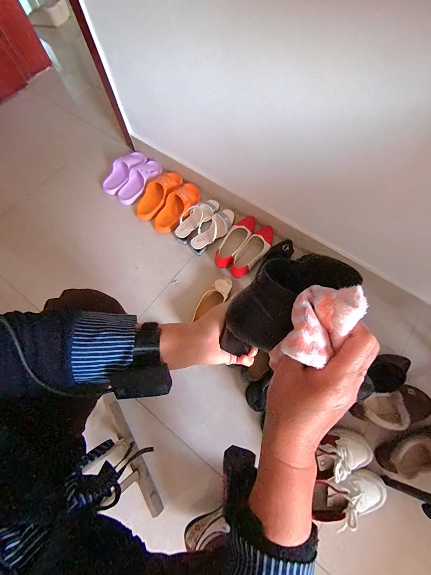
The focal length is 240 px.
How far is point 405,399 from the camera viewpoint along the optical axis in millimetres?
715

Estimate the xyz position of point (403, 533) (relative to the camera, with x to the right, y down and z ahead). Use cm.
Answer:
(49.9, 65.3, 64.0)

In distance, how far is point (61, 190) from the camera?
1168 millimetres

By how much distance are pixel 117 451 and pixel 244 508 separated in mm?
616

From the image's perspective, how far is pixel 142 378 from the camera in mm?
302

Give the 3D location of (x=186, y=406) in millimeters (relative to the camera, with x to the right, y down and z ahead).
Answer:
(-90, 373, 754)

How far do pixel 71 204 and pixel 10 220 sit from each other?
0.272 meters

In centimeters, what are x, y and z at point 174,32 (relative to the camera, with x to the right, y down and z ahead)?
(-13.1, -81.1, 76.6)

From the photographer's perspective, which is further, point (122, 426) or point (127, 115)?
point (127, 115)

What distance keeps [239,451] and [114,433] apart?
0.600 metres

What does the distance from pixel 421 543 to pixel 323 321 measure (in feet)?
2.887

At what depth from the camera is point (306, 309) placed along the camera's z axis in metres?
0.220

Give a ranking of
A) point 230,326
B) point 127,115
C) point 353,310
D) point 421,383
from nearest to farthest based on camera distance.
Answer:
point 353,310 < point 230,326 < point 421,383 < point 127,115

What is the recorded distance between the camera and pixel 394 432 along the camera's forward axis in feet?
2.310

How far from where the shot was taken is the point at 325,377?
203mm

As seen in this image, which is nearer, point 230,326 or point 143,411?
point 230,326

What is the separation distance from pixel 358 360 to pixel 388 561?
857mm

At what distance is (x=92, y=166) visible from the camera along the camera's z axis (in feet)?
3.921

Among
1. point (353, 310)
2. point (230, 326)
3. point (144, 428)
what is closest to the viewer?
point (353, 310)

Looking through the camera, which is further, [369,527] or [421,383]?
[421,383]

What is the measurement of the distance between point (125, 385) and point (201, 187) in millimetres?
1020

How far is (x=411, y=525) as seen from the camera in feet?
2.097

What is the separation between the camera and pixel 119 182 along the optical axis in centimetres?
102.2
